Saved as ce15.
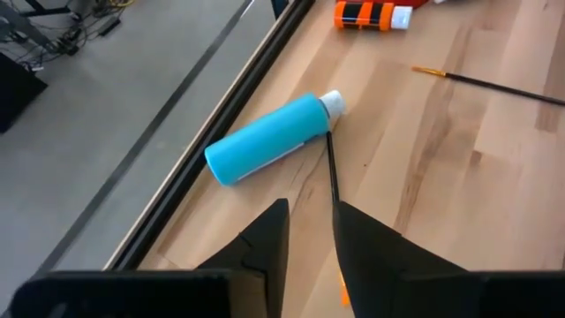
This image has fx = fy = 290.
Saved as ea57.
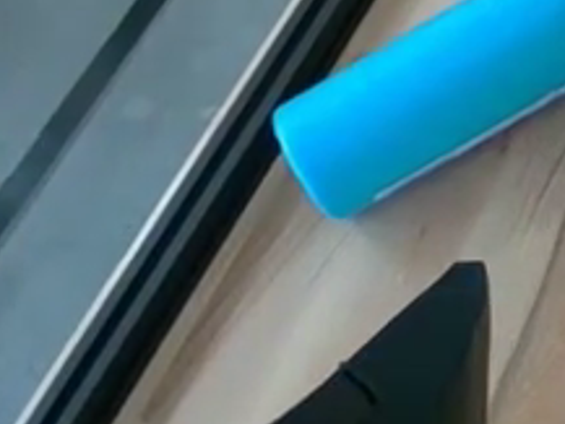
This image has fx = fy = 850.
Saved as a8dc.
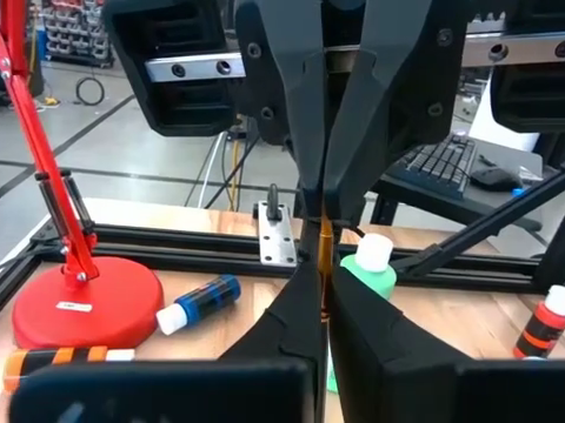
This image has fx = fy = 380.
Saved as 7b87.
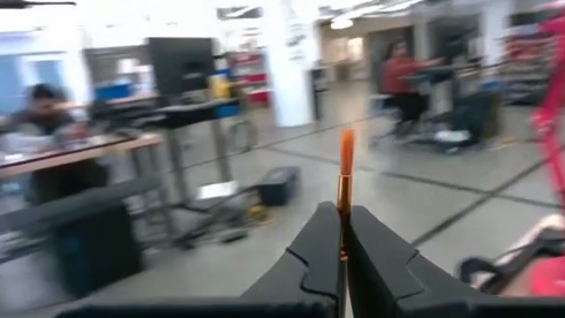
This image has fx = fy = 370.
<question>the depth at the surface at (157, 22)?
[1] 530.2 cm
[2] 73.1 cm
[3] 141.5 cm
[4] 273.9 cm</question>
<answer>[1] 530.2 cm</answer>
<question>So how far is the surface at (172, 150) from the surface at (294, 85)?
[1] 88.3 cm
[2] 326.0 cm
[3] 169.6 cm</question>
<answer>[2] 326.0 cm</answer>
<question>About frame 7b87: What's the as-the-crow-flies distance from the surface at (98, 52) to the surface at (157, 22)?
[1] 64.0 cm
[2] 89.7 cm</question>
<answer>[2] 89.7 cm</answer>
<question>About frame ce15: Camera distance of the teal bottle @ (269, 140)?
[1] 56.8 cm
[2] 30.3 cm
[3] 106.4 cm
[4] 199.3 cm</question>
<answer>[2] 30.3 cm</answer>
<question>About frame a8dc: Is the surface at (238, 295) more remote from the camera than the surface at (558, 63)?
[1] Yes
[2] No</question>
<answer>[1] Yes</answer>
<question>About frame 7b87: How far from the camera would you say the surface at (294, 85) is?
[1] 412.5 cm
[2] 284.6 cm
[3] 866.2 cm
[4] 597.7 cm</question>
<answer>[4] 597.7 cm</answer>
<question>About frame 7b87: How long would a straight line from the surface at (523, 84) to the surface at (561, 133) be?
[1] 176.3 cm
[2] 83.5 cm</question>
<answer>[1] 176.3 cm</answer>
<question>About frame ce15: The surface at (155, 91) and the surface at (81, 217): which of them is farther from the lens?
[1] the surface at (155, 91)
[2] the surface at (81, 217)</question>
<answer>[1] the surface at (155, 91)</answer>
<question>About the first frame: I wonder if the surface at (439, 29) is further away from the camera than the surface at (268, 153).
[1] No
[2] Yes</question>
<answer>[2] Yes</answer>
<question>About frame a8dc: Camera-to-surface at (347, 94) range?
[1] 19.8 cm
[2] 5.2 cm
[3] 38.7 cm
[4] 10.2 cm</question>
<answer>[4] 10.2 cm</answer>
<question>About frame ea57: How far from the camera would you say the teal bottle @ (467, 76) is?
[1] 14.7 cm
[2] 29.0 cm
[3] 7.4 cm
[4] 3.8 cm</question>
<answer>[2] 29.0 cm</answer>
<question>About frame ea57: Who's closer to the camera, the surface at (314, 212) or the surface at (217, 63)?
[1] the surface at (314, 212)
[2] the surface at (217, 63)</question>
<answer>[1] the surface at (314, 212)</answer>
